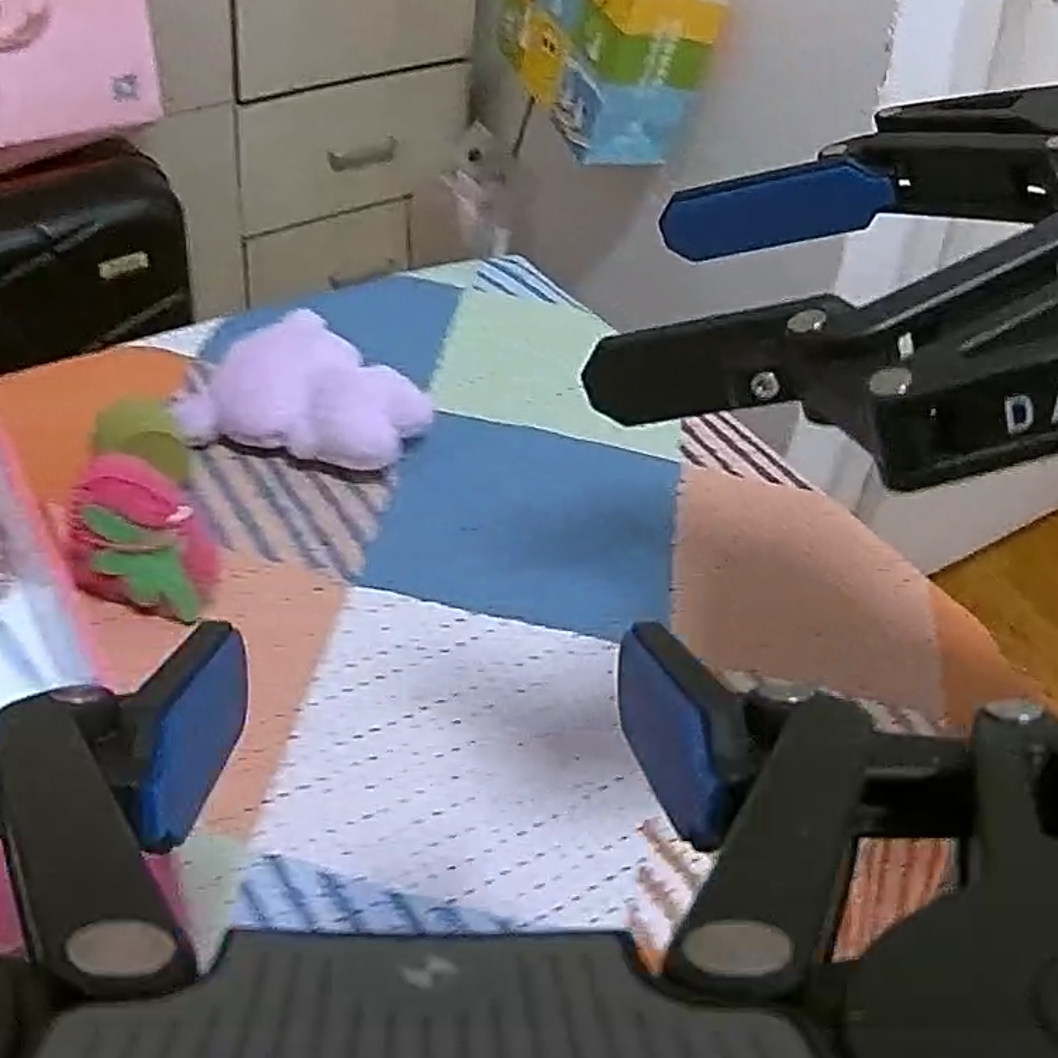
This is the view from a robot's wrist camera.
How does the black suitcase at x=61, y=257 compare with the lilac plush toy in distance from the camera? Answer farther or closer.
farther
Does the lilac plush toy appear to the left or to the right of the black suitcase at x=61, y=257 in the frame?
right
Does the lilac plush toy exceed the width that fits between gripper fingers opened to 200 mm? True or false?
false
